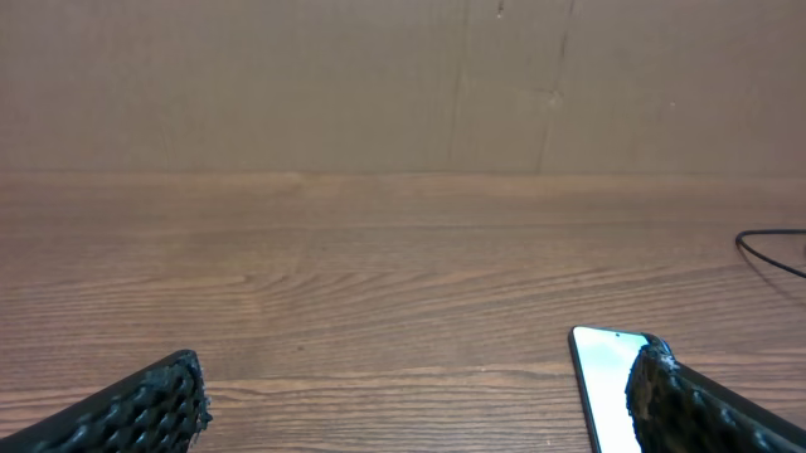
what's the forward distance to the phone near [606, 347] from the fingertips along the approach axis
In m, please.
0.177 meters
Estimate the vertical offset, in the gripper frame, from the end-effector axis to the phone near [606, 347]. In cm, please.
down: 15.5 centimeters
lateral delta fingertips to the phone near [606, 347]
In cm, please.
right: 16.1 centimeters
